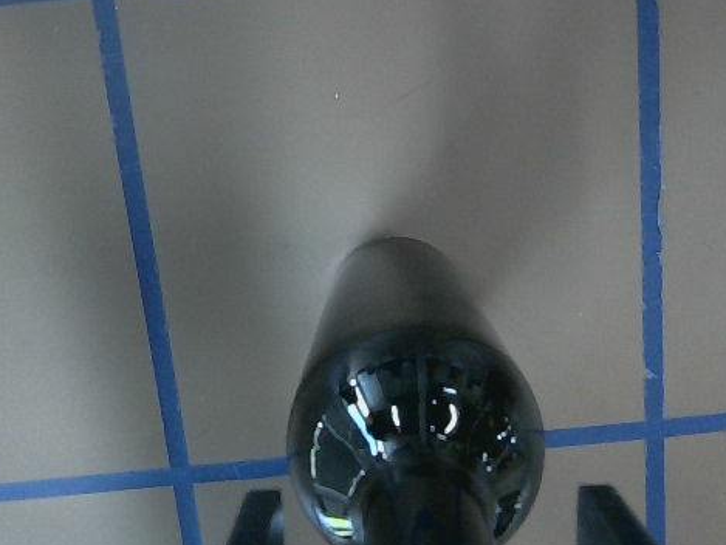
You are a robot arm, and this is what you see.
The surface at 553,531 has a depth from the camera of 37.2 cm.
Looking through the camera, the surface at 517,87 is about 32.1 cm away.
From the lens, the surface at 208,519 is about 37.5 cm away.
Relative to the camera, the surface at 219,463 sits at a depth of 36.7 cm.
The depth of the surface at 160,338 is 35.3 cm.
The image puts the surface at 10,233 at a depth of 34.2 cm.
